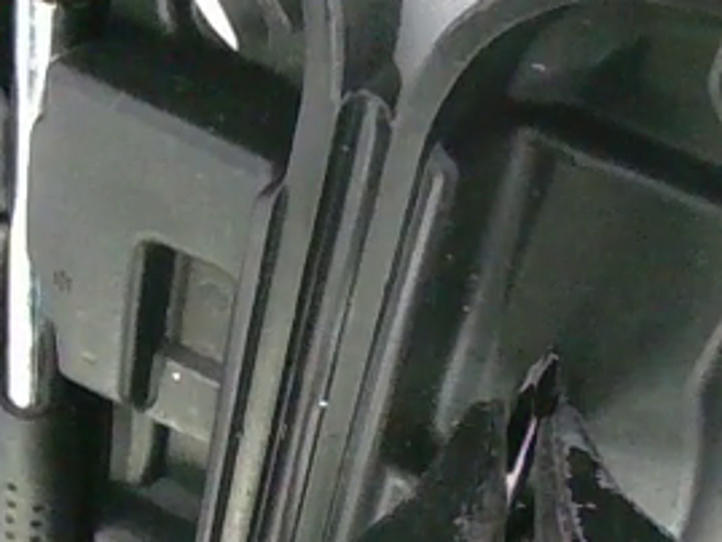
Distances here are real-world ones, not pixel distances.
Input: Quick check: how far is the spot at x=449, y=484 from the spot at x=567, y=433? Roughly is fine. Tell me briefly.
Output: Roughly 2 centimetres.
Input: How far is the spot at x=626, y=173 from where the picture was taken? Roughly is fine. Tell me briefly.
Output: About 13 centimetres from the camera.
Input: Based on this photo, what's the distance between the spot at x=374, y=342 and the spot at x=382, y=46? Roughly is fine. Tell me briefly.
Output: About 4 centimetres apart.
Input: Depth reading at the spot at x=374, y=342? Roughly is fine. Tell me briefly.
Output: About 14 centimetres.
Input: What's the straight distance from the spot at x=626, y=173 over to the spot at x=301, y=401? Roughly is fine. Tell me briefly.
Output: My estimate is 6 centimetres.
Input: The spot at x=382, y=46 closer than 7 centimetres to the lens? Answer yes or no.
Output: no
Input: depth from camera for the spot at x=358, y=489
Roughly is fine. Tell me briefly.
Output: Somewhere near 15 centimetres.
